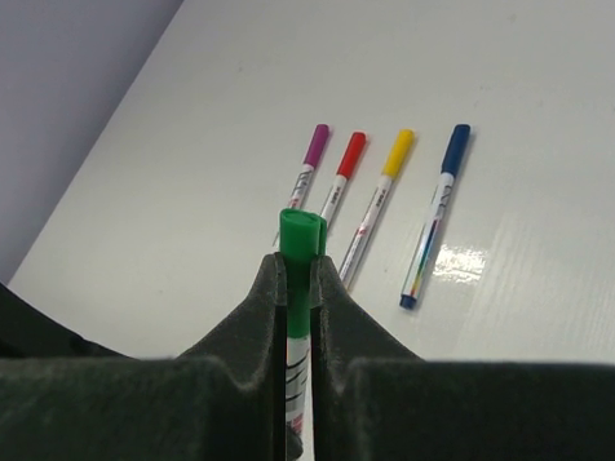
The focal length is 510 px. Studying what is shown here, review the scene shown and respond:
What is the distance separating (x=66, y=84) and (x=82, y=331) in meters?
0.369

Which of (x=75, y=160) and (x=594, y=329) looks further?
(x=75, y=160)

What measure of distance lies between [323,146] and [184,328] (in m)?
0.202

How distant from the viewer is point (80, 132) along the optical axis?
2.390ft

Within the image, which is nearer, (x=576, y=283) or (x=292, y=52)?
(x=576, y=283)

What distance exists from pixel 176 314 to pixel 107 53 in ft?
1.540

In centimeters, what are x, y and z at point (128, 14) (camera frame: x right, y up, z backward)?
(-26.9, 32.4, -74.6)

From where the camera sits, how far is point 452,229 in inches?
13.70

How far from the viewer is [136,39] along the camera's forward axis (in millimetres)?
764

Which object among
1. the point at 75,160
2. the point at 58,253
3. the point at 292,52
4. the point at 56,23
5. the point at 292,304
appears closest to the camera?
the point at 292,304

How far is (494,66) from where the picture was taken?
1.281 ft

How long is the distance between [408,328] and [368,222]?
87 mm

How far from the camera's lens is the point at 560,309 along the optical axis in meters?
0.289

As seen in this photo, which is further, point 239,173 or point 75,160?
point 75,160

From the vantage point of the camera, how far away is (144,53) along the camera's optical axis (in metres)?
0.777

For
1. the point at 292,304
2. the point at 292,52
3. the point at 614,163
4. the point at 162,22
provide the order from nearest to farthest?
the point at 292,304
the point at 614,163
the point at 292,52
the point at 162,22

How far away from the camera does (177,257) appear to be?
497 mm

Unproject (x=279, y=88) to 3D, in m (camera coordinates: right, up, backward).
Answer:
(-0.029, 0.150, -0.531)

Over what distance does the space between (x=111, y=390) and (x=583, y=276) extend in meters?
0.308

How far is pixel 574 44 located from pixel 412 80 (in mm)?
125

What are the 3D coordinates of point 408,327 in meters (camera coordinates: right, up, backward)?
(0.066, -0.063, -0.334)

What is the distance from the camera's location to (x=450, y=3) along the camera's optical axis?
44.9cm

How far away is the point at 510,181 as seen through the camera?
341 mm
